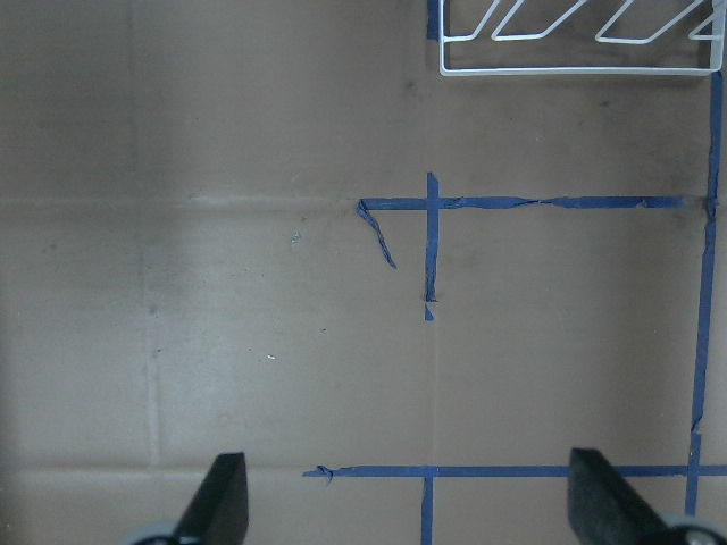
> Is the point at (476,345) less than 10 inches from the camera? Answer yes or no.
No.
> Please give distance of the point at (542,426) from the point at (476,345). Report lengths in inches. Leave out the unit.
3.7
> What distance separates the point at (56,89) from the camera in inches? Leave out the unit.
17.5
